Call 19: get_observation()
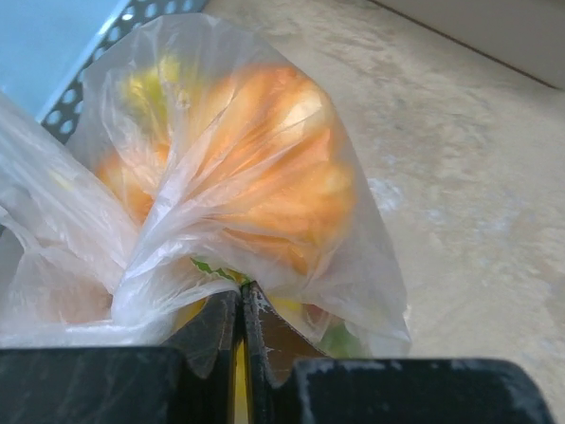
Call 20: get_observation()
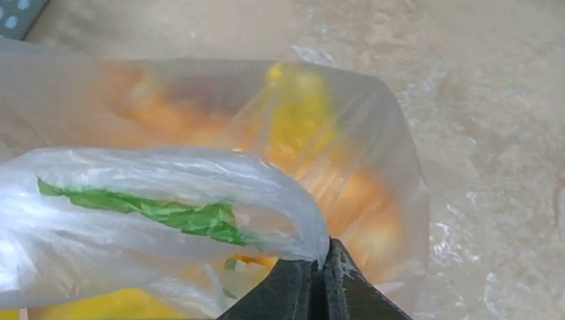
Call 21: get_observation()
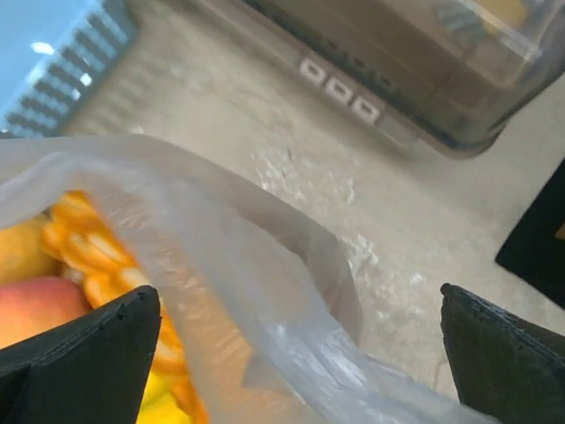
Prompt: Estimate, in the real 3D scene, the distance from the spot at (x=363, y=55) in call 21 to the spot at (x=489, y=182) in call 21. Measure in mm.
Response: ~198 mm

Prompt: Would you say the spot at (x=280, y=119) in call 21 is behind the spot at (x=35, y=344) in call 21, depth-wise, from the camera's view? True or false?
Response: true

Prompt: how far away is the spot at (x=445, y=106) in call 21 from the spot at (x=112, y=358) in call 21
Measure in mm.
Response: ~208 mm

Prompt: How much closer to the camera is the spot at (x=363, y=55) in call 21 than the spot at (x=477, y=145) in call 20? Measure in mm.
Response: 85 mm

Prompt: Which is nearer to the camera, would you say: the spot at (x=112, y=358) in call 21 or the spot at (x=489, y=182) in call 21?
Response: the spot at (x=112, y=358) in call 21

